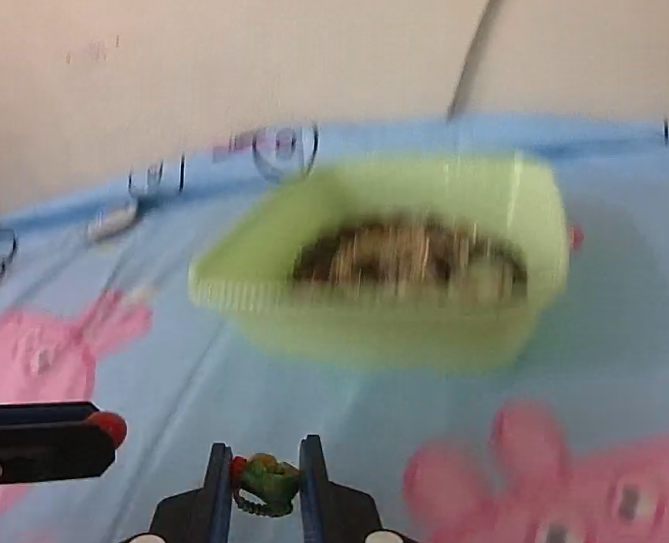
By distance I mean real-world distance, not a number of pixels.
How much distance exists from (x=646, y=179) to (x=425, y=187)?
0.210 meters

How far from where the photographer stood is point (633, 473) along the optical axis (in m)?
0.138

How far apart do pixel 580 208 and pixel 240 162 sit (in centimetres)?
32.7

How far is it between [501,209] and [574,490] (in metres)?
0.184

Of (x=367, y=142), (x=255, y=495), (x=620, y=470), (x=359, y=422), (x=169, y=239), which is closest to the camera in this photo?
(x=255, y=495)

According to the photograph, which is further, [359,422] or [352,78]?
[352,78]

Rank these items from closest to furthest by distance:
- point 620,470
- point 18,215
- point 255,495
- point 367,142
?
point 255,495, point 620,470, point 367,142, point 18,215

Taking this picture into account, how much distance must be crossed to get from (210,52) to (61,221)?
0.990 ft

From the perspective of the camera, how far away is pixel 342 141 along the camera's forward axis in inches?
17.92

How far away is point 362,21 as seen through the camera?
41.8cm

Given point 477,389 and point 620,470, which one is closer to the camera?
point 620,470

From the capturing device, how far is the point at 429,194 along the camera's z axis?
0.309 m

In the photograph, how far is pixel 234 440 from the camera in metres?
0.193

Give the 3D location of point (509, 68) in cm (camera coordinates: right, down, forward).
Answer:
(17.5, -20.0, 41.2)

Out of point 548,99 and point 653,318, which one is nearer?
point 653,318

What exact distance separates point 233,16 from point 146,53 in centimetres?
11.3

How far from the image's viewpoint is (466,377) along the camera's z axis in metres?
0.199

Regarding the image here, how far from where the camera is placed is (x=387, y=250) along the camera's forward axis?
270 millimetres

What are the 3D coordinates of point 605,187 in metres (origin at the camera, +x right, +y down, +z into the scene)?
(0.221, -0.075, 0.337)

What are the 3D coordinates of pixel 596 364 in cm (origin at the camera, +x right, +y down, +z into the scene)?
(12.0, 3.7, 18.8)

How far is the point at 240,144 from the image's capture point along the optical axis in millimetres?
482

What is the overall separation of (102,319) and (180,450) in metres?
0.165

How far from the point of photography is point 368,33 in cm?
42.3
